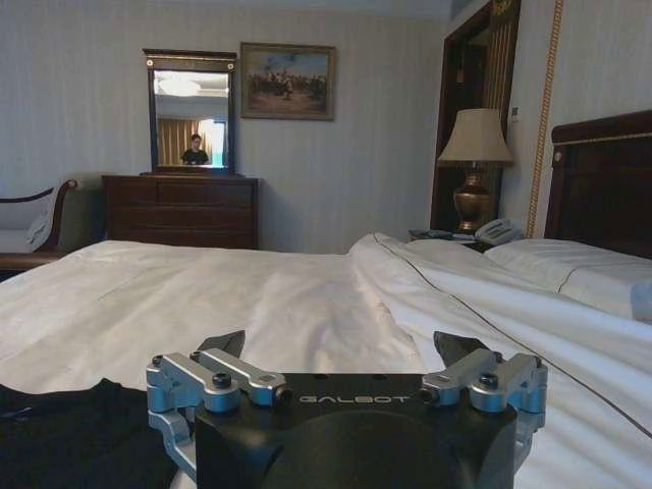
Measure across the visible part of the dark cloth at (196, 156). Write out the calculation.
Real size ≈ 22.6 cm
Endpoints: (181, 156), (208, 156)
Apparent size = 208 - 181 = 27 px
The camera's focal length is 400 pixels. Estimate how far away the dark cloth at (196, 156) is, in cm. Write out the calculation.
Depth = focal length × real size / apparent size = 400 × 22.6 / 27 = 334.8 cm
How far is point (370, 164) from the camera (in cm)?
359.0
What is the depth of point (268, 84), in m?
3.381
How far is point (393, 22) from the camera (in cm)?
336.6
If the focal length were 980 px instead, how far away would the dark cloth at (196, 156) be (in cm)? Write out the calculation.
Depth = focal length × real size / apparent size = 980 × 22.6 / 27 = 820.3 cm
